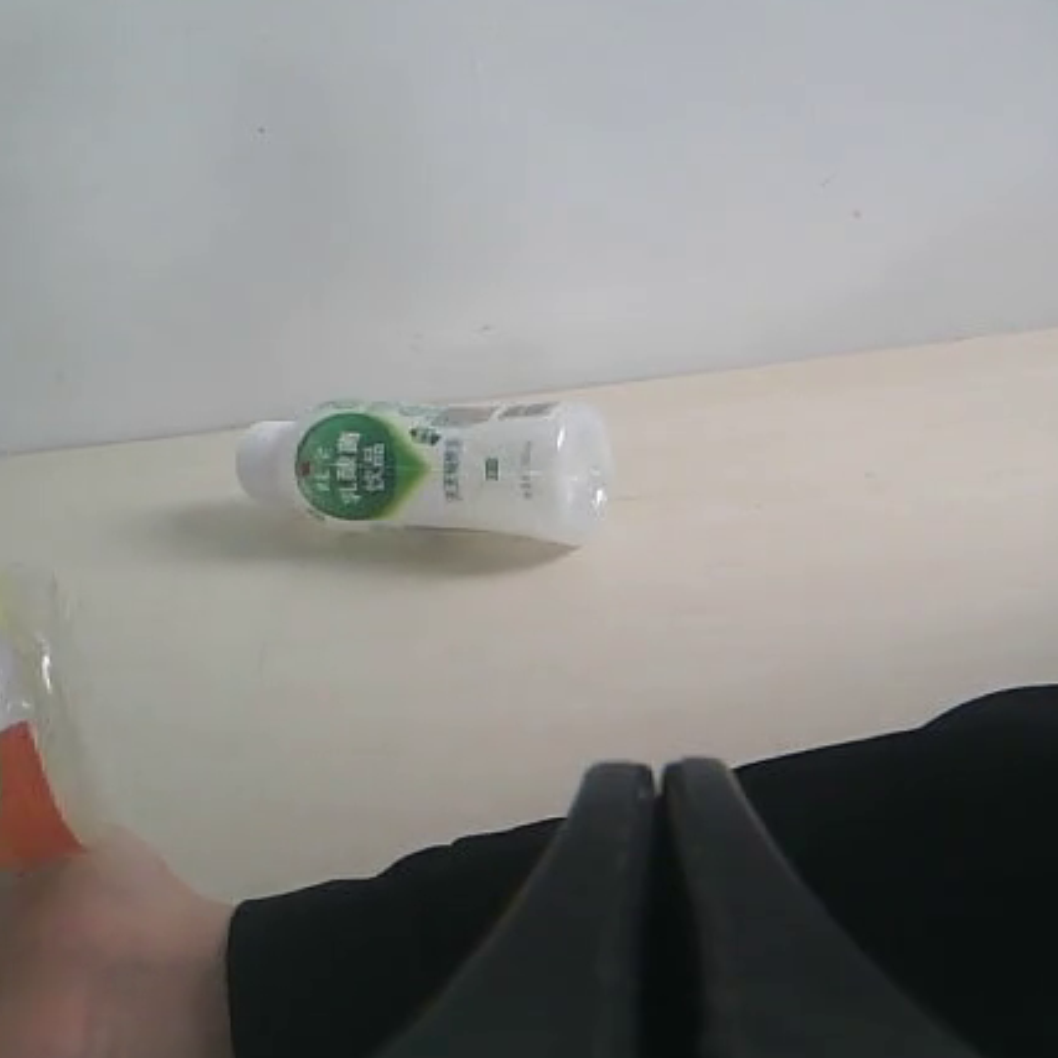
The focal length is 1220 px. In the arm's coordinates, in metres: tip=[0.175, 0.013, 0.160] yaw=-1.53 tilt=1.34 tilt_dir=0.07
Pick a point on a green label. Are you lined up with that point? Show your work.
Green label: pixel (355, 467)
Spot straight below the gripper: below the picture
Error right in the picture ~ -0.141 m
Error up in the picture ~ 0.358 m
Picture right, in the arm's axes = (cos(yaw), sin(yaw)) = (cos(-1.53), sin(-1.53)) = (0.041, -0.999)
Picture up, in the arm's axes = (-sin(yaw), cos(yaw)) = (0.999, 0.041)
Move = error right * picture right + error up * picture up = -0.141 * (0.041, -0.999) + 0.358 * (0.999, 0.041) = (0.352, 0.156) m
Target = tip + move = (0.175, 0.013) + (0.352, 0.156) = (0.527, 0.169) m
Length of the move = sqrt(0.352**2 + 0.156**2) = 0.385 m
Lined up (within 0.02 m)? 0.385 >= 0.02, so no
